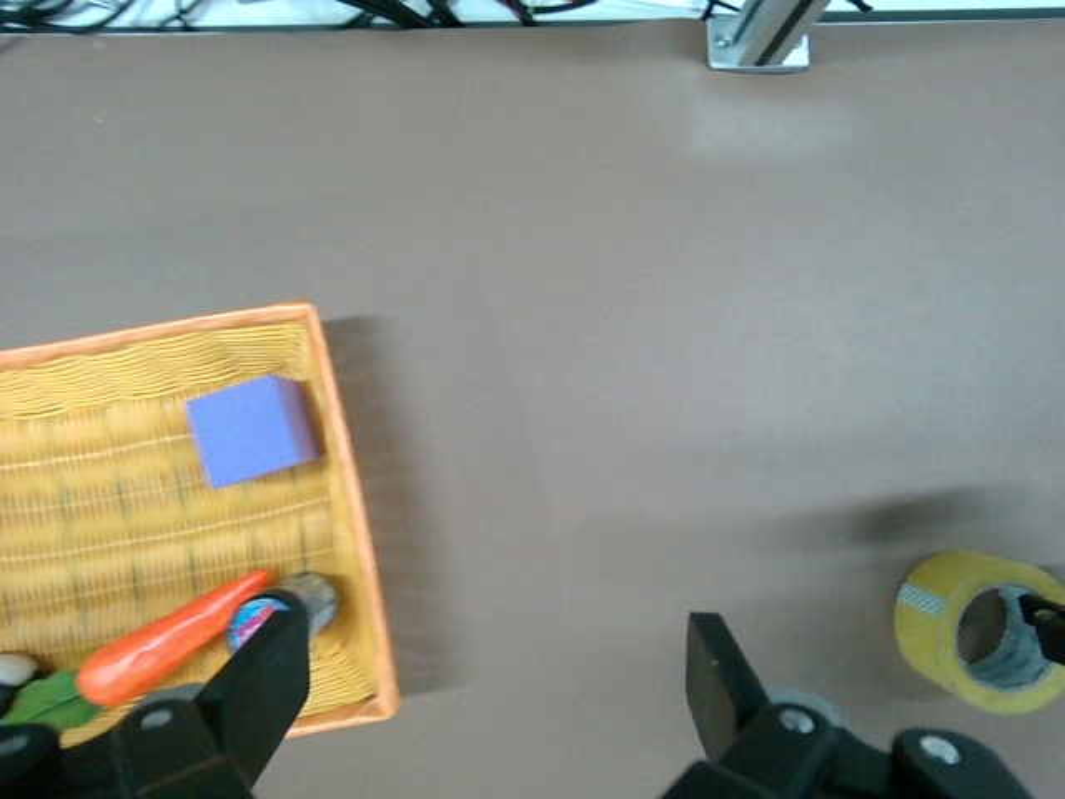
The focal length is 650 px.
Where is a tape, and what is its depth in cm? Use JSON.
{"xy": [1010, 681], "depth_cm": 46.8}
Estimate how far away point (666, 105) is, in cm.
51.2
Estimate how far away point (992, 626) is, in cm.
51.0
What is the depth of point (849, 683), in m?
0.500
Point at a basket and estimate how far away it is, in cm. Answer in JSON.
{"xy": [117, 531], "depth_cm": 47.5}
